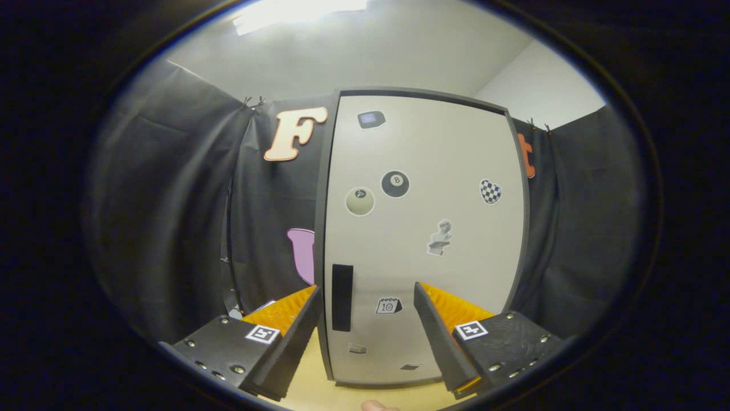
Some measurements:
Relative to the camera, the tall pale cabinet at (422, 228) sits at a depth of 25.9 cm.
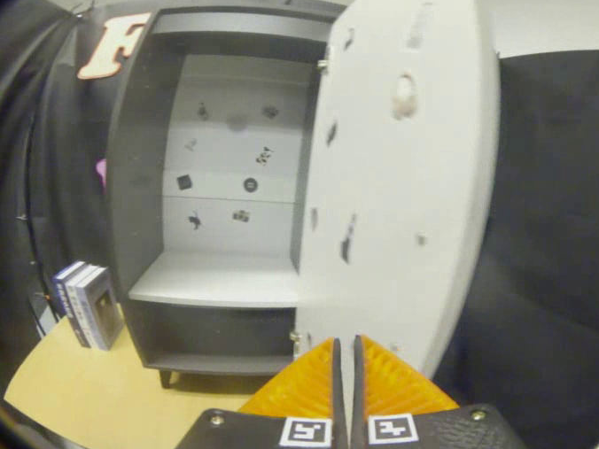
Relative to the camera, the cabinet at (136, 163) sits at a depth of 50.4 cm.
